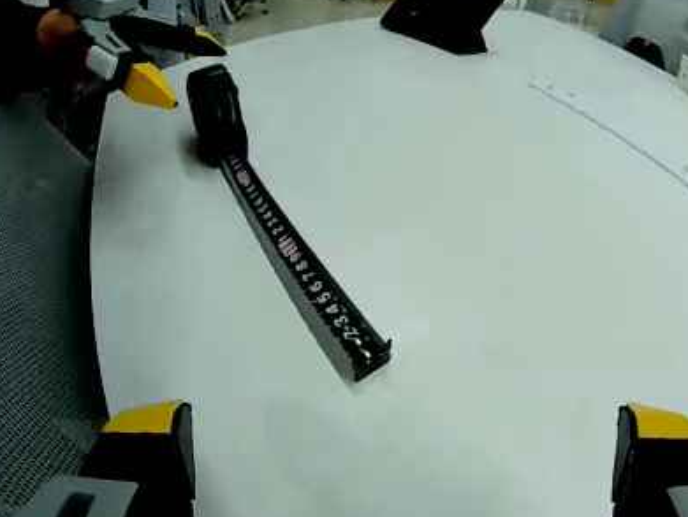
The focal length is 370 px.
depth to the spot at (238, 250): 272 millimeters
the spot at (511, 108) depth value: 394 millimeters
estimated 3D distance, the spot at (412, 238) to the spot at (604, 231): 168 millimeters
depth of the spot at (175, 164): 354 millimeters
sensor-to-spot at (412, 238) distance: 268 millimeters
